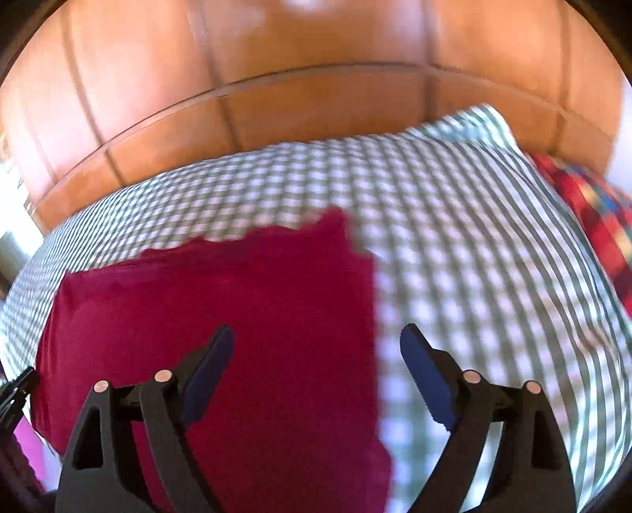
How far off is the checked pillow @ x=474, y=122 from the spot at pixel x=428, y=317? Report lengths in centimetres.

About 45.6 centimetres.

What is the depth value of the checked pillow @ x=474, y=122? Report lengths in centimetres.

About 36.2 centimetres.

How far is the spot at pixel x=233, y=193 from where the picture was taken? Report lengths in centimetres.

About 34.5 centimetres.

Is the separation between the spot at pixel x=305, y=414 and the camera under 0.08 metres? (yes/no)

No.

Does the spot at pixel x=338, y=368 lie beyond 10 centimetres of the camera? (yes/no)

Yes.

